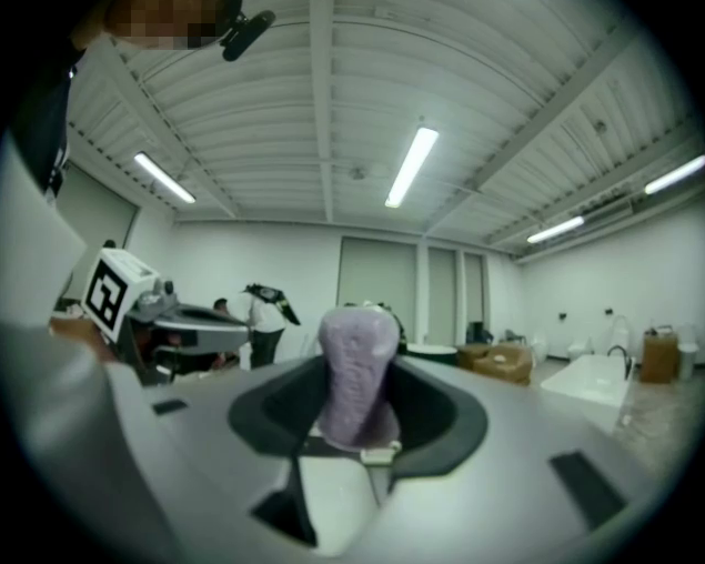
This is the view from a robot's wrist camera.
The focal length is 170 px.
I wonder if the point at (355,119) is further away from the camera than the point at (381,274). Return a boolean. False
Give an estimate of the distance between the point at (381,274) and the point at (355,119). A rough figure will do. 2.5 m.
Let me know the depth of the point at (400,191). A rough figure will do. 1.8 m.
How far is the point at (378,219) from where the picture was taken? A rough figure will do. 3.0 m.
